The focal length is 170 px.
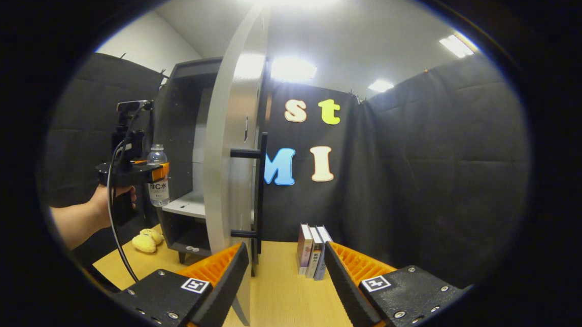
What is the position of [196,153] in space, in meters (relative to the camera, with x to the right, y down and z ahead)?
(-0.400, -0.054, 0.603)

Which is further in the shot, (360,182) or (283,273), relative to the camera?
(360,182)

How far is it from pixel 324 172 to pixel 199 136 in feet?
2.66

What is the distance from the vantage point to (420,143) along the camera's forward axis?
62.4 centimetres

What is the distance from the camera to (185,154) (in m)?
0.53

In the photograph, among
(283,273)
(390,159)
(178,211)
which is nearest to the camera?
(178,211)

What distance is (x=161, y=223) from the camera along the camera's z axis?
1.210 ft

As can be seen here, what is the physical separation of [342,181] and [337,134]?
0.41m

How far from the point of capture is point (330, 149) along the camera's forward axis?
3.771 feet

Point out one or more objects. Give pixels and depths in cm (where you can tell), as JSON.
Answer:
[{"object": "wooden table", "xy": [279, 294], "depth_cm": 38.3}, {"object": "yellow plush toy", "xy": [145, 241]}, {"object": "white cabinet door", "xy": [231, 153]}]

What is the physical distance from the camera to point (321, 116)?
1225mm

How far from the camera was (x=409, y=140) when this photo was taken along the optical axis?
706mm

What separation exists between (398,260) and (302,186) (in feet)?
2.61

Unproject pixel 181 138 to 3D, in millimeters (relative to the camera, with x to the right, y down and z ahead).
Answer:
(-401, -111, 494)

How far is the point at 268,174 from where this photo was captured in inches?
38.52

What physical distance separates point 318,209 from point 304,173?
0.960 ft

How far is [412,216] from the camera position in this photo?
1.929 feet

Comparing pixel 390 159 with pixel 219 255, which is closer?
pixel 219 255
